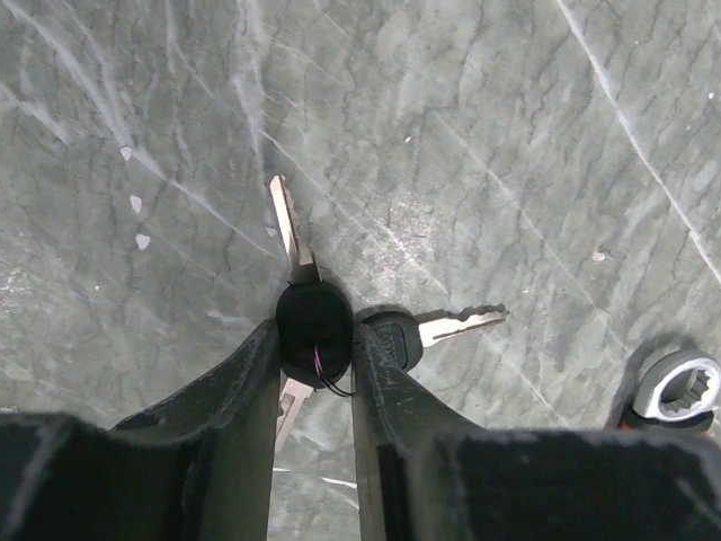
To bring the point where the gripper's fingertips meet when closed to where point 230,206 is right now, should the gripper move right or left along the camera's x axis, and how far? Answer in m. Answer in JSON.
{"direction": "left", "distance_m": 0.023}

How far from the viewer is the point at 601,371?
18.9 cm

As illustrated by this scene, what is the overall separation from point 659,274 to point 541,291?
0.04 meters

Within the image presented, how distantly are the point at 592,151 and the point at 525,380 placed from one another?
84mm

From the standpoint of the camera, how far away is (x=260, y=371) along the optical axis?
0.331 feet

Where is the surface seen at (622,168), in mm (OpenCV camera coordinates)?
(82, -32, 155)

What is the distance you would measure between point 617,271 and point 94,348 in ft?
0.57

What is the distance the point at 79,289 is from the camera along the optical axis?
0.13 metres

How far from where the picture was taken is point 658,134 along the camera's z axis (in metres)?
0.15

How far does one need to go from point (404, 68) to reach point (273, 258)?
0.06 metres

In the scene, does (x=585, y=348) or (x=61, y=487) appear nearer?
(x=61, y=487)

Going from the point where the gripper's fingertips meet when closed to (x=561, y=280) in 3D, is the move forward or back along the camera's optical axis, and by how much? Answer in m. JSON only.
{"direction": "forward", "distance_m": 0.019}

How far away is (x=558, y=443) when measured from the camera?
0.112 feet

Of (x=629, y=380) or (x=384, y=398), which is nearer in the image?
(x=384, y=398)

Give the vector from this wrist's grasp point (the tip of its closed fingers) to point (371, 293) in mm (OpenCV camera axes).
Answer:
(16, -11, 5)

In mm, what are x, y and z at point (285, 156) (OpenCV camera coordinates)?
(-20, -31, 132)

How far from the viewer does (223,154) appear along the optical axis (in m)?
0.13

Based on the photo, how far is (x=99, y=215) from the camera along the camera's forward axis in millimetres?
127

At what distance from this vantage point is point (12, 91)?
11.1 cm

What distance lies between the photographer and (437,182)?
0.14 metres

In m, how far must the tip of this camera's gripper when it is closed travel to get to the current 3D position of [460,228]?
0.05

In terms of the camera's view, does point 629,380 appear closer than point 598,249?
No

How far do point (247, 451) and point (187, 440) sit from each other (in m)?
0.03

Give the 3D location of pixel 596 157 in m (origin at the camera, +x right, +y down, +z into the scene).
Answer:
(0.072, -0.035, 0.152)

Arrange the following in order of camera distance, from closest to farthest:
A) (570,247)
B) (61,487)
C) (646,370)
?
(61,487), (570,247), (646,370)

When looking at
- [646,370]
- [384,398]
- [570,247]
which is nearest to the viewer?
[384,398]
